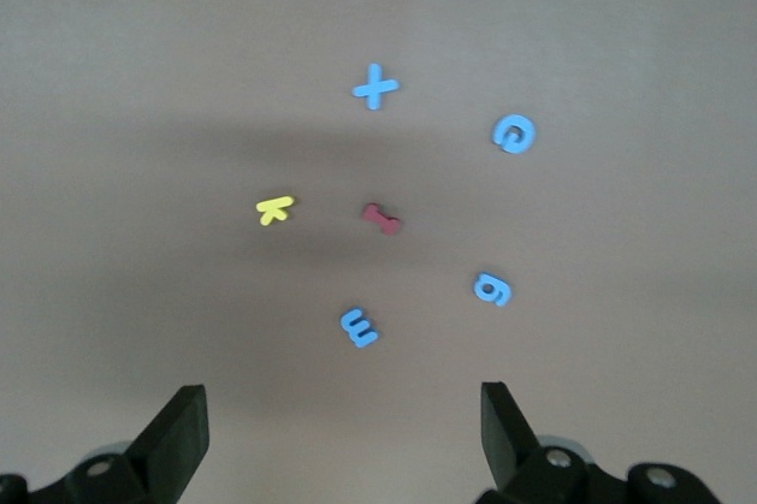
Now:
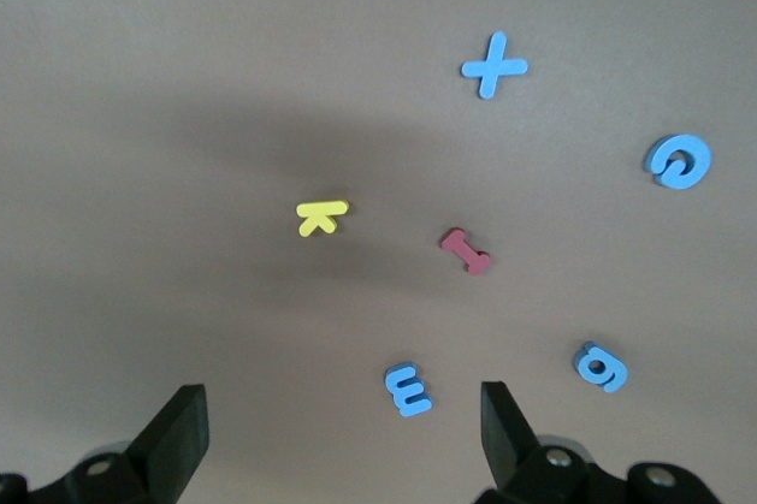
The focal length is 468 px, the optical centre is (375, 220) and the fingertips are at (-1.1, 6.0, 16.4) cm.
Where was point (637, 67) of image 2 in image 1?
[473, 74]
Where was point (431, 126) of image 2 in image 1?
[340, 134]
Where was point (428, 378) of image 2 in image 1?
[372, 316]
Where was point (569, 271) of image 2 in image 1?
[456, 222]
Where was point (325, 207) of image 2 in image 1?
[276, 202]
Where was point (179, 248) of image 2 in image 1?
[175, 245]
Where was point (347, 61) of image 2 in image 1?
[273, 95]
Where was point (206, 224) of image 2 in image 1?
[193, 225]
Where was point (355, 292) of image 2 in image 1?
[308, 261]
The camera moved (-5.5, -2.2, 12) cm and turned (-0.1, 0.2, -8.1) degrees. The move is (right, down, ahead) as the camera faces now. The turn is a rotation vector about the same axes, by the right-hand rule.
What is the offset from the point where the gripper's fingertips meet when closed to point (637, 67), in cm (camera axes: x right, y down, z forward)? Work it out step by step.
Same point in image 1: (473, 74)
Lens distortion: small
With the camera's turn undone = (473, 74) rotated by (0.1, -0.2, 8.1) degrees = (491, 88)
Disparity in x = 491 - 637 = -146 px
Pixels from centre = 491 - 375 = 116 px
Depth = (focal length · move right - pixels from centre · move ahead) / disparity = (468 · (-5.5) - 116 · 12) / (-146) = (-2574 - 1392) / (-146) = -3966 / (-146) = 27.2 cm
Right of the camera ≈ 15.5 cm
Down from the camera ≈ -9.0 cm
From the fingertips = (right, down, depth) - fingertips = (15.5, -9.0, 27.2) - (-1.1, 6.0, 16.4) = (16.6, -15.0, 10.8) cm
Would closing now pinch that exact spot? no
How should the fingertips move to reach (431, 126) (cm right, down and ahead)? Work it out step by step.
Same point in image 1: (340, 134)
Lens distortion: small
With the camera's turn undone = (340, 134) rotated by (0.1, -0.2, 8.1) degrees = (351, 129)
Disparity in x = 351 - 431 = -80 px
Pixels from centre = 351 - 375 = -24 px
Depth = (focal length · move right - pixels from centre · move ahead) / disparity = (468 · (-5.5) - (-24) · 12) / (-80) = (-2574 - (-288)) / (-80) = -2286 / (-80) = 28.6 cm
Right of the camera = (x - centre x) · depth / focal length = (431 - 375) · 28.6 / 468 = 3.4 cm
Down from the camera = (y - centre y) · depth / focal length = (126 - 220) · 28.6 / 468 = -5.7 cm
From the fingertips = (right, down, depth) - fingertips = (3.4, -5.7, 28.6) - (-1.1, 6.0, 16.4) = (4.5, -11.7, 12.2) cm
Would closing now pinch that exact spot? no
